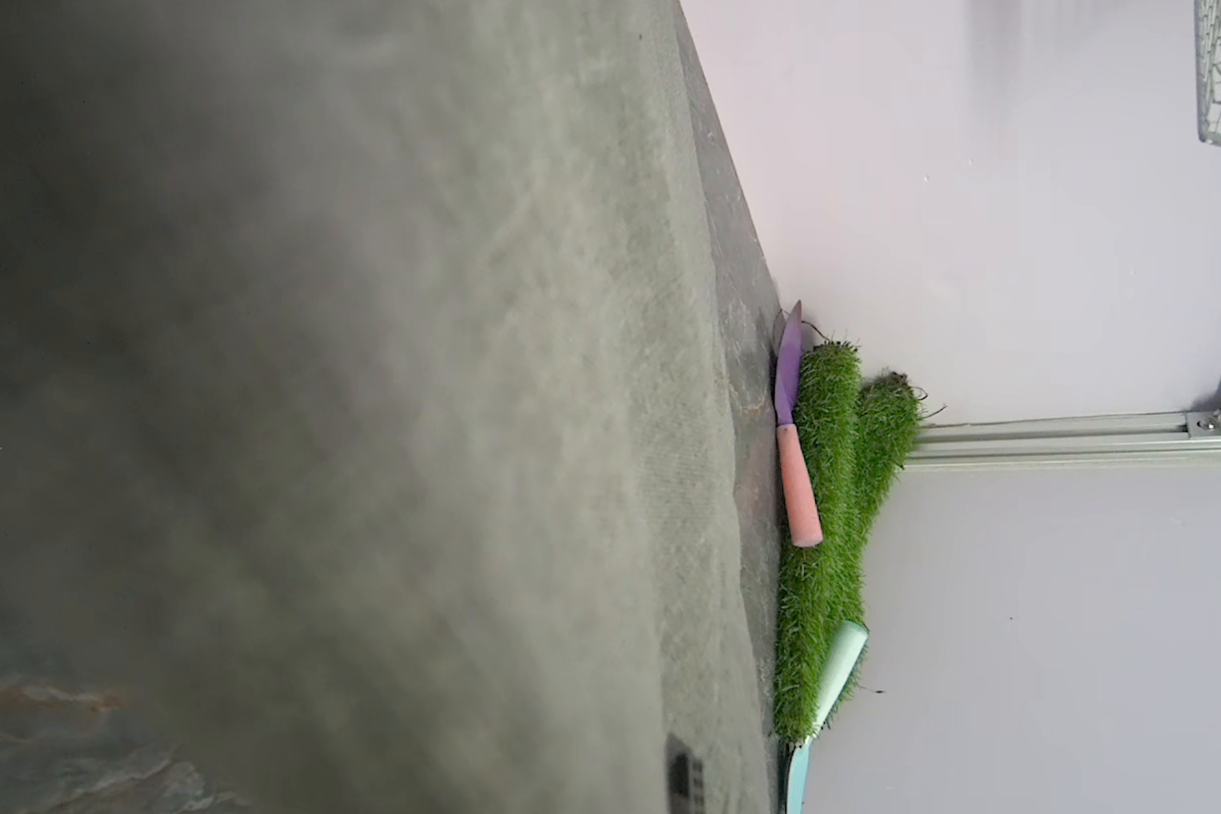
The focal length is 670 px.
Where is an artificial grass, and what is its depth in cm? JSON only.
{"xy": [814, 597], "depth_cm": 58.5}
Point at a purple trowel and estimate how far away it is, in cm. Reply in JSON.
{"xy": [801, 506], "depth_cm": 58.1}
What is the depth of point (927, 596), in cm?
72.1
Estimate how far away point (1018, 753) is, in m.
0.626
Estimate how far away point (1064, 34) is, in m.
0.421
